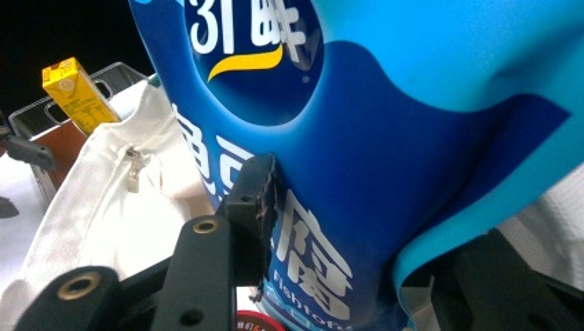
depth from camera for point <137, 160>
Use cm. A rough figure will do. 24
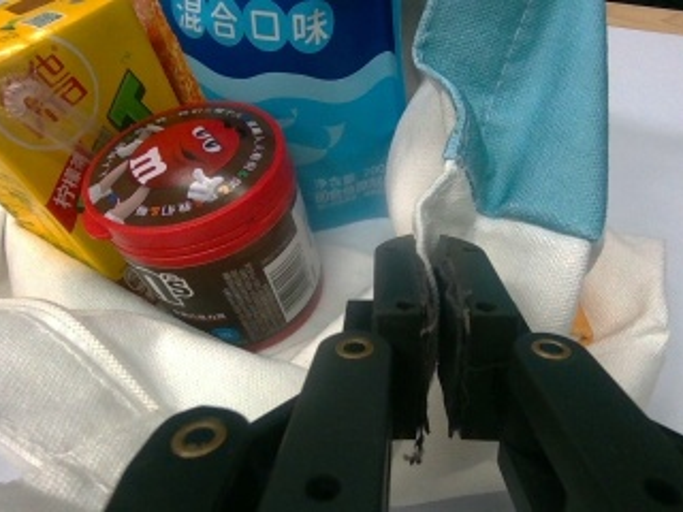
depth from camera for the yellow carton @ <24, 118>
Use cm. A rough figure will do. 14
